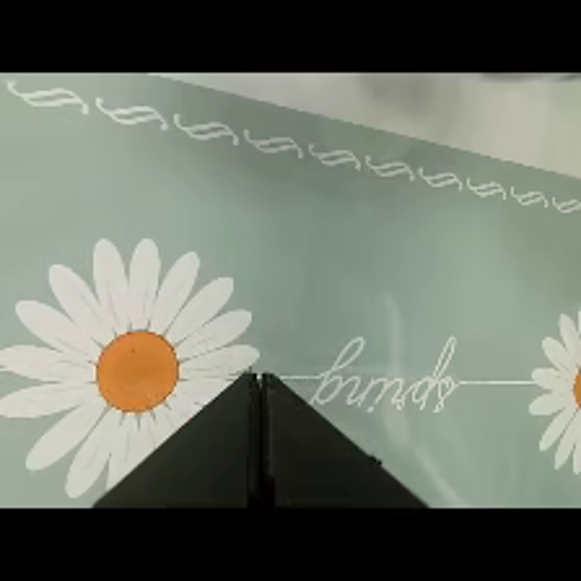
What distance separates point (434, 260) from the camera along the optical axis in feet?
1.155

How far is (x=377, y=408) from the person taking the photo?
1.131 ft

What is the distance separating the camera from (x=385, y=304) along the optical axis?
1.117 ft

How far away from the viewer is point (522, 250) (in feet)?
1.247

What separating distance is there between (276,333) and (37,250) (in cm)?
11.9

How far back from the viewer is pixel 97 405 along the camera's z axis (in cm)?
27.7

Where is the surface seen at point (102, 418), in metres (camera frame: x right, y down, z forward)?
(-0.075, 0.053, 0.279)

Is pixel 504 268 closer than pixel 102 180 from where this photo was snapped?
No

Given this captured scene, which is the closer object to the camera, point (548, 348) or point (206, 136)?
point (206, 136)

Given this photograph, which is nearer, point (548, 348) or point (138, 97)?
point (138, 97)

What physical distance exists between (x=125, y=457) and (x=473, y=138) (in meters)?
0.255

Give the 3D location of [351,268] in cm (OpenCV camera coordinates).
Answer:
(4.2, -1.7, 32.9)

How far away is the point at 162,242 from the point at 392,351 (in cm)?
14.3

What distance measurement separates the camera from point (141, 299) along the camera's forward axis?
282mm

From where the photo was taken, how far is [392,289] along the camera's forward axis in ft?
1.121

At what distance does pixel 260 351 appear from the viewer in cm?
31.0

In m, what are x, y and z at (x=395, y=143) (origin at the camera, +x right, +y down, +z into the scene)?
(0.067, -0.084, 0.333)

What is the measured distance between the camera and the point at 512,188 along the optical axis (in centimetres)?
37.1

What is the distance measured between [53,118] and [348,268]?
0.160m

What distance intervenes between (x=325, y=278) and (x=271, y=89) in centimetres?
9.7

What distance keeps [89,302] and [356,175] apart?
0.150 m
